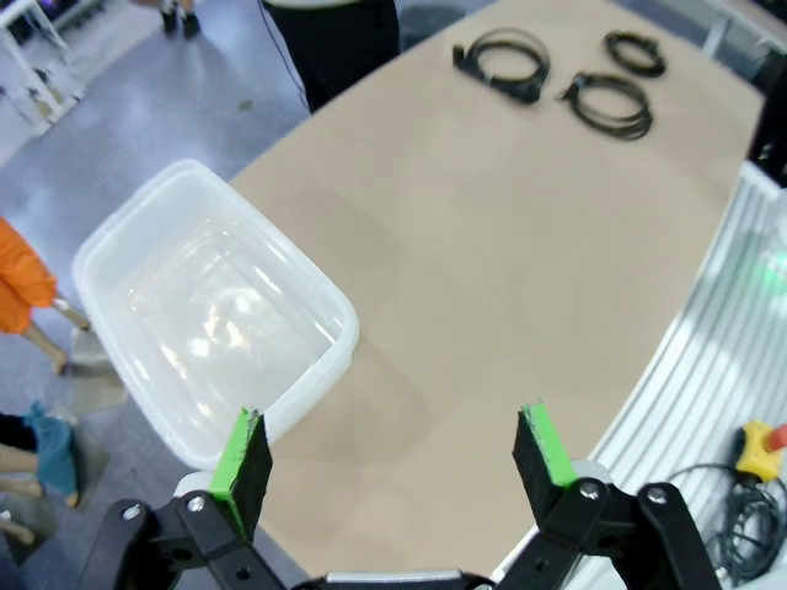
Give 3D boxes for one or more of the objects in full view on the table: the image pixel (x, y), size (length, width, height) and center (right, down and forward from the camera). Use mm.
1. clear plastic container: [203, 309], [338, 219, 113], [-207, 16, 468] mm

